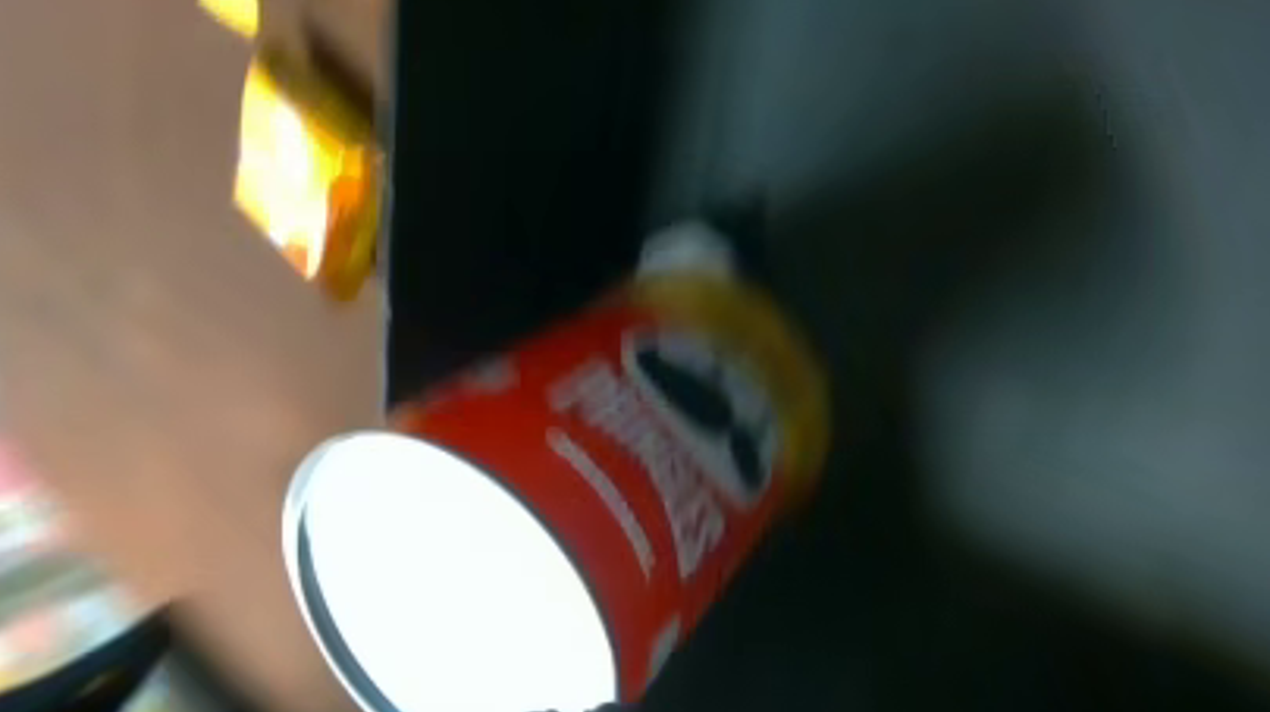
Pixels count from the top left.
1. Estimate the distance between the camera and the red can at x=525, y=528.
15.8 cm
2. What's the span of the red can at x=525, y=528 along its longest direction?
11.8 cm
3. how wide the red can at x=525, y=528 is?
6.3 cm
